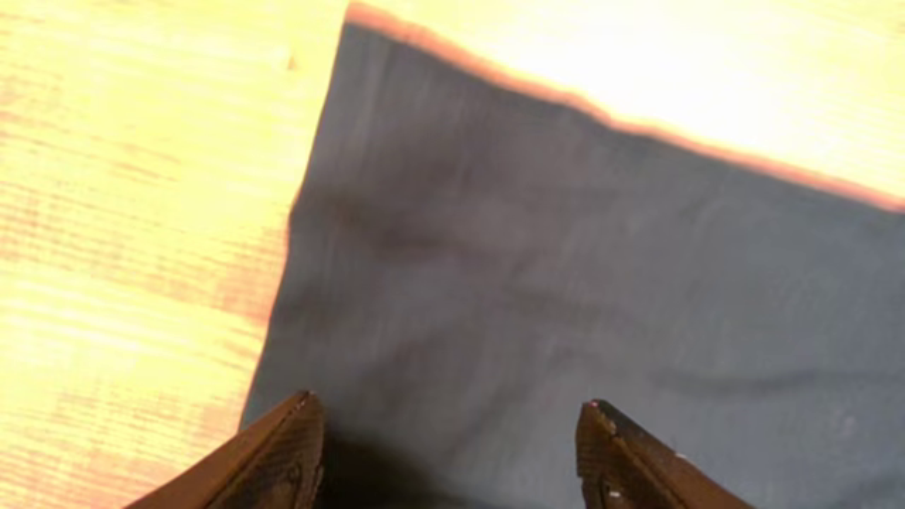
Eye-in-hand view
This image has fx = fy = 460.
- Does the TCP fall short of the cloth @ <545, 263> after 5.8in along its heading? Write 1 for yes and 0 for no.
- 0
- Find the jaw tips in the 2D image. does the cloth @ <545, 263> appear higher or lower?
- higher
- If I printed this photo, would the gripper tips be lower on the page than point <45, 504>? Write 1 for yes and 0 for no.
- 0
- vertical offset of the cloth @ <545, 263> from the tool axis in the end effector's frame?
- down by 0.9in
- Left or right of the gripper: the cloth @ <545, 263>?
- right
